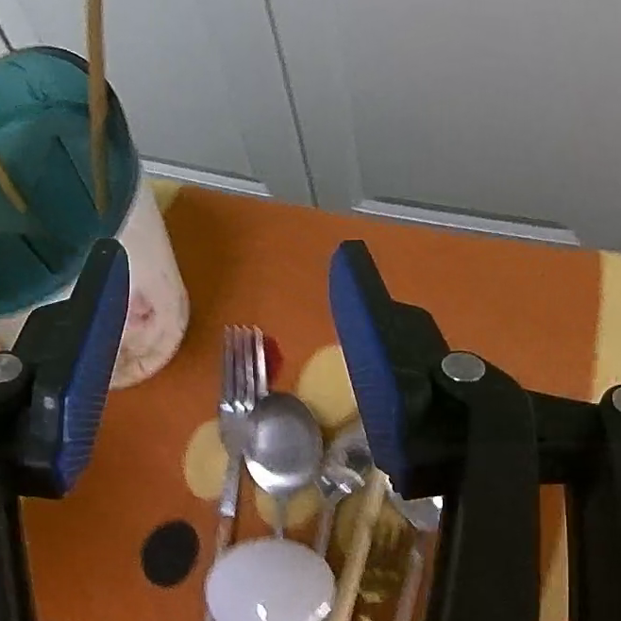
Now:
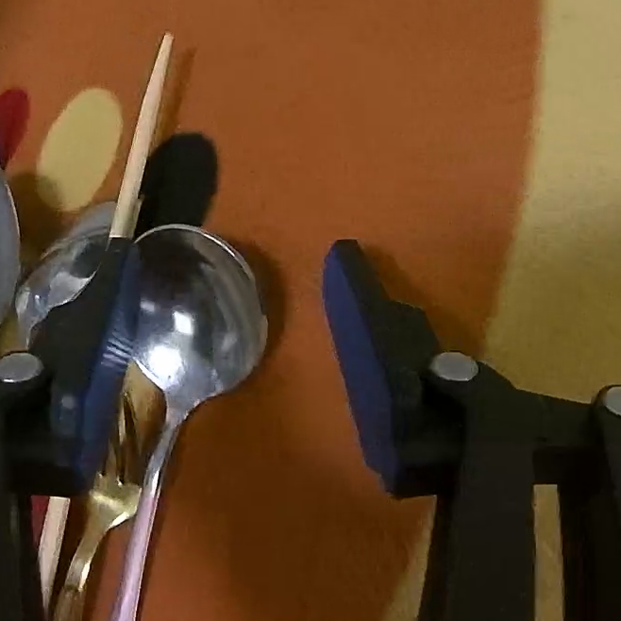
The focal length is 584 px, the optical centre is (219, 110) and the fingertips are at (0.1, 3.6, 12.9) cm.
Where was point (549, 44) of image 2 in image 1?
[601, 335]
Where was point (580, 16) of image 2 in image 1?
[618, 318]
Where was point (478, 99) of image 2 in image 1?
[564, 365]
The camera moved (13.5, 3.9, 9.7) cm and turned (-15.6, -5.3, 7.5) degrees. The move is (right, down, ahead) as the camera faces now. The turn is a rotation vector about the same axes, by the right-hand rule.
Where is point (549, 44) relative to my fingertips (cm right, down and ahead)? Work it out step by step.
Match in image 1: (601, 335)
Lens distortion: too large to triangulate
Depth ≈ 13.0 cm
Right of the camera ≈ 8.3 cm
Down from the camera ≈ -1.7 cm
From the fingertips = (right, down, depth) − fingertips = (8.3, -1.7, 13.0) − (0.1, 3.6, 12.9) = (8.2, -5.3, 0.1) cm
Would the fingertips close on that exact spot? no
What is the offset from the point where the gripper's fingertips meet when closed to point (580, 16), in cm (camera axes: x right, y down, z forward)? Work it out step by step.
Match in image 1: (618, 318)
Lens distortion: too large to triangulate
Depth ≈ 13.0 cm
Right of the camera ≈ 9.4 cm
Down from the camera ≈ -2.4 cm
From the fingertips = (right, down, depth) − fingertips = (9.4, -2.4, 13.0) − (0.1, 3.6, 12.9) = (9.3, -6.0, 0.1) cm
Would the fingertips close on that exact spot? no
